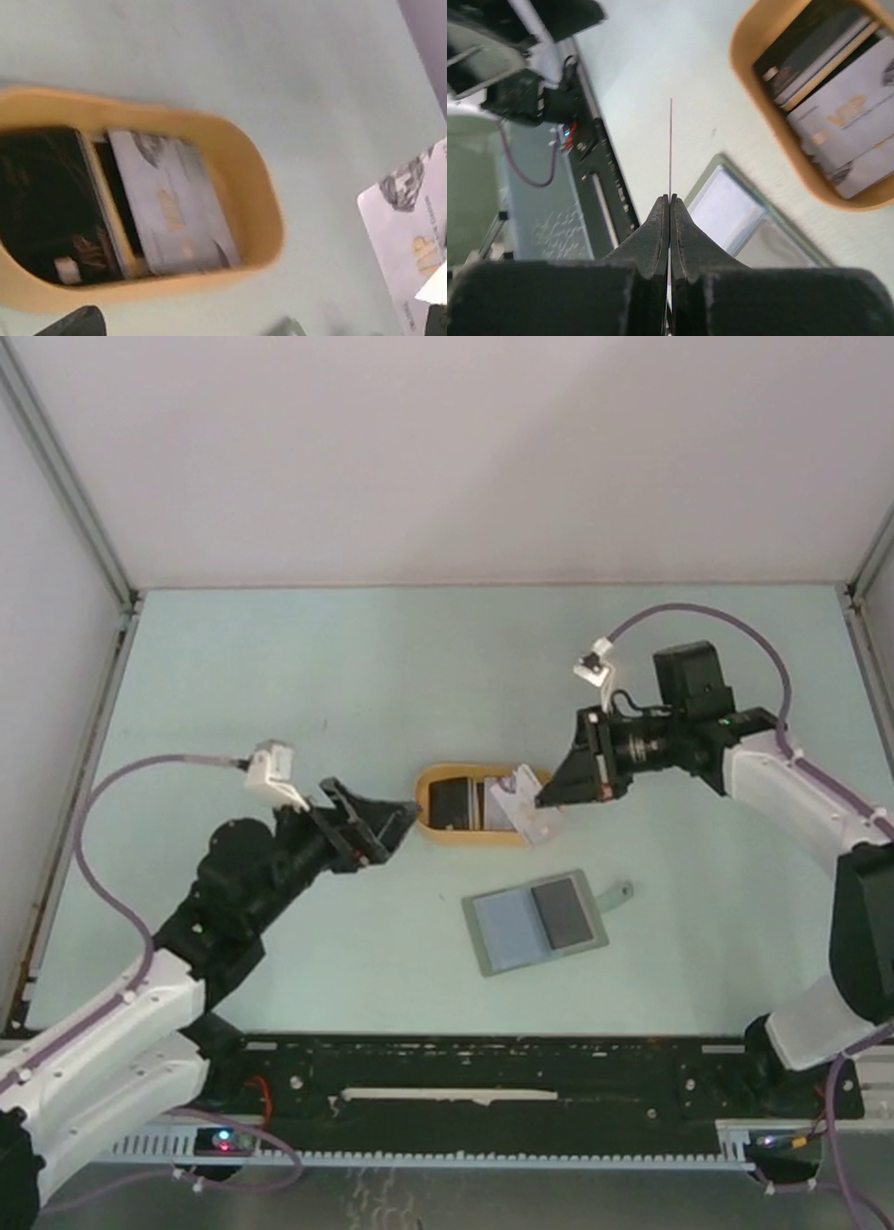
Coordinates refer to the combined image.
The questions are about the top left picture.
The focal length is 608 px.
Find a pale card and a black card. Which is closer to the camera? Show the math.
Pale card: pixel (170, 202), depth ≈ 35.0 cm
Black card: pixel (44, 195), depth ≈ 29.5 cm
Depths: 29.5 < 35.0
Answer: black card
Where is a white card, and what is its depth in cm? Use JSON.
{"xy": [410, 238], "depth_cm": 26.0}
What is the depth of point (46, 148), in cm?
30.4
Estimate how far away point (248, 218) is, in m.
0.395
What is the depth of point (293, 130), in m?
0.512
